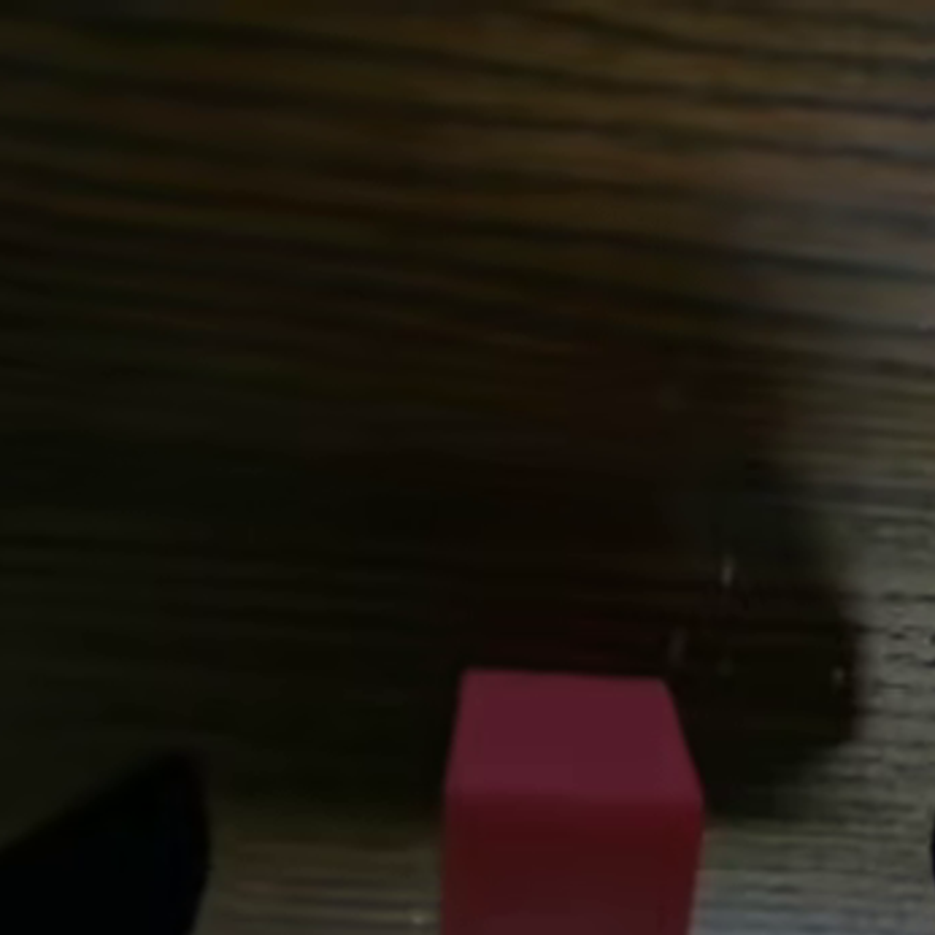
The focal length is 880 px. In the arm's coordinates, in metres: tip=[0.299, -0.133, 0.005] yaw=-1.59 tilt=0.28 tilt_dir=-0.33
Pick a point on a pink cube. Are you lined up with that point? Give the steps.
Pink cube: at (568, 814)
Spot straight below the gripper: (563, 813)
Offset right in the picture: about 0.000 m
Offset up in the picture: about 0.010 m
Picture right, in the arm's axes = (cos(yaw), sin(yaw)) = (cos(-1.59), sin(-1.59)) = (-0.019, -1.000)
Picture up, in the arm's axes = (-sin(yaw), cos(yaw)) = (1.000, -0.019)
Move = offset right * picture right + offset up * picture up = 0.000 * (-0.019, -1.000) + 0.010 * (1.000, -0.019) = (0.010, 0.000) m
Goal = tip + move = (0.299, -0.133) + (0.010, 0.000) = (0.309, -0.133) m
Distance to move = sqrt(0.010^2 + 0.000^2) = 0.010 m
Lined up (within 0.02 m)? 0.010 < 0.02, so yes
